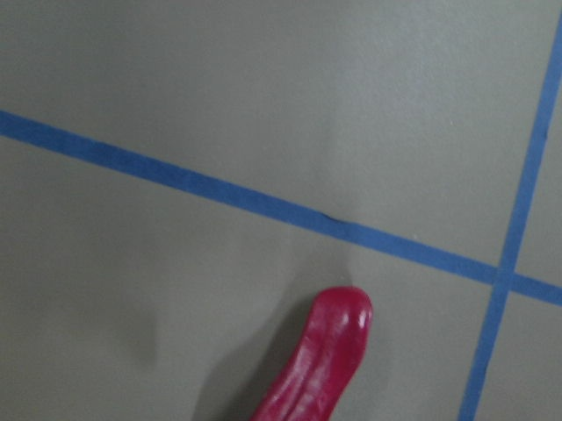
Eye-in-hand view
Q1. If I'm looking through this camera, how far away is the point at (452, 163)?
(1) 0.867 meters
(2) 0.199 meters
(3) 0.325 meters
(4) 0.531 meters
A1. 2

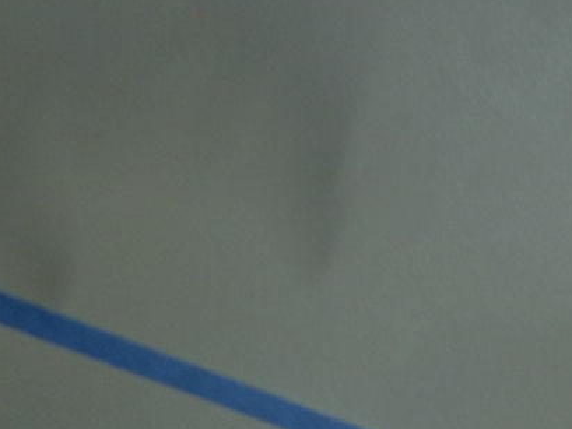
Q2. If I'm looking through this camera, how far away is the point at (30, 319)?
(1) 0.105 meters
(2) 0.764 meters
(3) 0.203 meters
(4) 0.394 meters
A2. 3

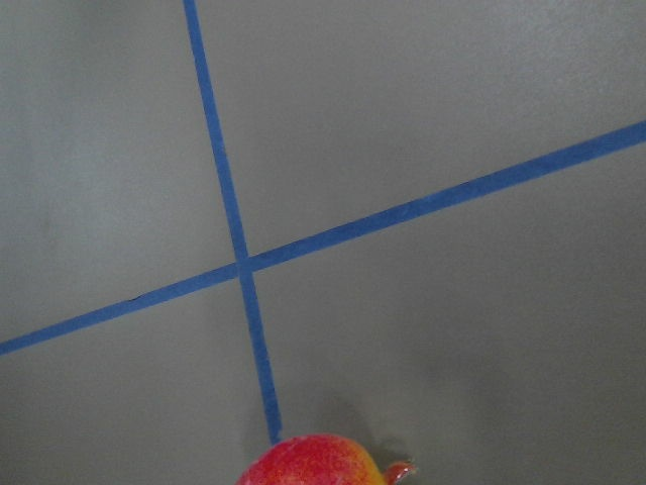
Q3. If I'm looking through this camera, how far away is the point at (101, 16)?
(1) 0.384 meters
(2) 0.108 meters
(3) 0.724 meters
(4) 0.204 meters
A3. 1

